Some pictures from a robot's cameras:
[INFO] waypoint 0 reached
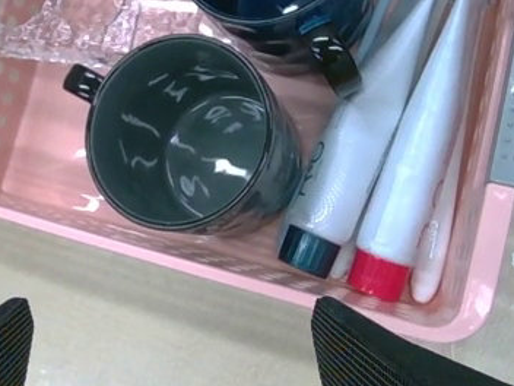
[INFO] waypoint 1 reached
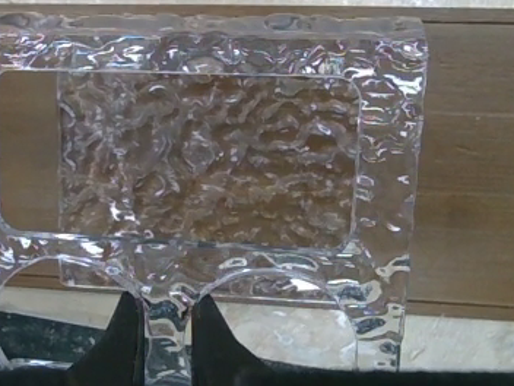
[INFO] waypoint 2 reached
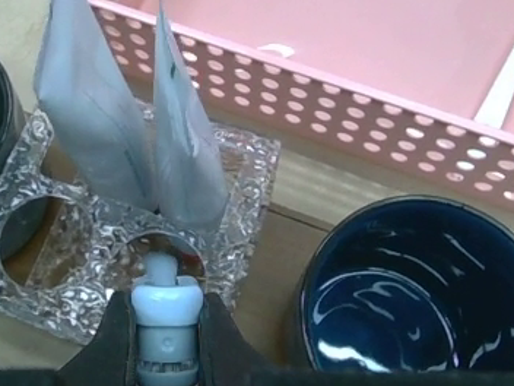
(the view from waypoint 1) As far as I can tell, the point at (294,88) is 0.124 meters from the camera.
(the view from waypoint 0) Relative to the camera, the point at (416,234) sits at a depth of 0.315 meters.
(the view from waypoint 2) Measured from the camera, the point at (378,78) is 0.387 meters away.
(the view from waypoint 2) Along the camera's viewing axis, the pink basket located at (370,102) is 0.300 meters out.
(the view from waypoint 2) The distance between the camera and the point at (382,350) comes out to 0.304 meters.
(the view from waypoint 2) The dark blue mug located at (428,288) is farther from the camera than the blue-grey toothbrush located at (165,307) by 0.161 meters.
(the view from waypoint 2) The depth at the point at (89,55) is 0.187 meters.
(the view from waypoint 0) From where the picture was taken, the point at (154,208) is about 0.310 meters away.
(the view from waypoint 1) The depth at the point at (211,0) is 0.226 meters.
